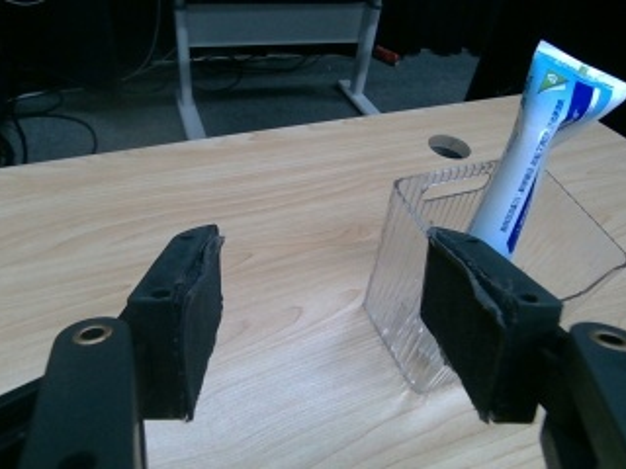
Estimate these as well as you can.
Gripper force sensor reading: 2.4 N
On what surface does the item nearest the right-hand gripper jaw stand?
On a light wooden tabletop.
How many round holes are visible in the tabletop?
There is one round hole visible in the tabletop.
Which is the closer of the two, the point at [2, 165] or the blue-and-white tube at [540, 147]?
The blue-and-white tube at [540, 147].
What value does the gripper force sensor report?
2.4 N
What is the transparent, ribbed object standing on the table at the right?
It is a clear plastic container with an open top.
